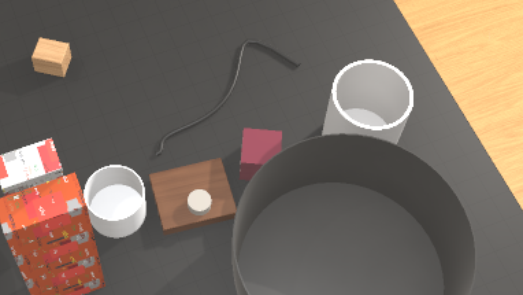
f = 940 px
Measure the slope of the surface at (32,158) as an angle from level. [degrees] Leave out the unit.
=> 14
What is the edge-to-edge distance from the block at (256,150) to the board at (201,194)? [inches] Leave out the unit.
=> 0.6
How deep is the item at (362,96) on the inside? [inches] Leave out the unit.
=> 3.6
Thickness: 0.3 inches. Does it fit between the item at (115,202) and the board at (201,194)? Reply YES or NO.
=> YES
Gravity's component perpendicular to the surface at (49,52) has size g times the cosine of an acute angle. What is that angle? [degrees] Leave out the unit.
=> 1
